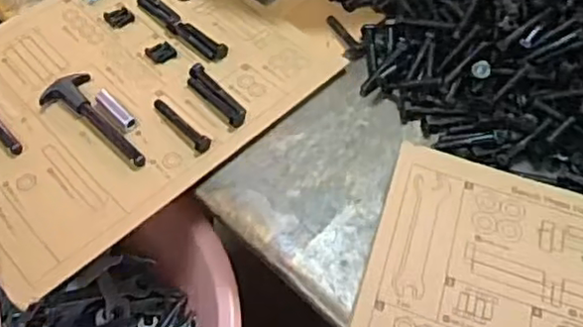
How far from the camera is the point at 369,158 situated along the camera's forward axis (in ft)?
1.992

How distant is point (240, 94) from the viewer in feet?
2.066

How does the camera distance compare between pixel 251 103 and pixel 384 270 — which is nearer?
pixel 384 270

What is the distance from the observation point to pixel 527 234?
560mm

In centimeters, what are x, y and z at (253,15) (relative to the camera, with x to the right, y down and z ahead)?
(-4.4, -16.5, 70.1)

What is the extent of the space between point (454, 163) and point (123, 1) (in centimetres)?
39.3

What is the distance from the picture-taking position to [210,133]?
0.597 metres

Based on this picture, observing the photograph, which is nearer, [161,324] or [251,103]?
[251,103]

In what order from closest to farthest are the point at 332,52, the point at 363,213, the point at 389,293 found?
the point at 389,293, the point at 363,213, the point at 332,52

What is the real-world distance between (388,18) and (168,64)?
24.0 cm

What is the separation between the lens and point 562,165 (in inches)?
23.91

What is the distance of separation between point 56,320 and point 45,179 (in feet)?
0.539

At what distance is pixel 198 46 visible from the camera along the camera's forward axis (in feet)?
2.147

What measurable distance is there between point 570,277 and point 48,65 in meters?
0.520

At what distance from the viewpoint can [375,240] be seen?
551 millimetres

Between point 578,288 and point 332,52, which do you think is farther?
point 332,52

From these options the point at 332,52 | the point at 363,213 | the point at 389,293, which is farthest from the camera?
the point at 332,52

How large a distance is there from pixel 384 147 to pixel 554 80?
0.549ft

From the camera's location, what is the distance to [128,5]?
2.275 ft

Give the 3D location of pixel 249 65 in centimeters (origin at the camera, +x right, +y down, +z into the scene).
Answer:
(-4.5, -10.1, 65.4)

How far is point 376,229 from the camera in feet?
1.847

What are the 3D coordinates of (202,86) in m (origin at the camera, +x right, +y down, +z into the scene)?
(-0.089, -0.077, 0.628)

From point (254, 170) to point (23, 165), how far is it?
214 millimetres
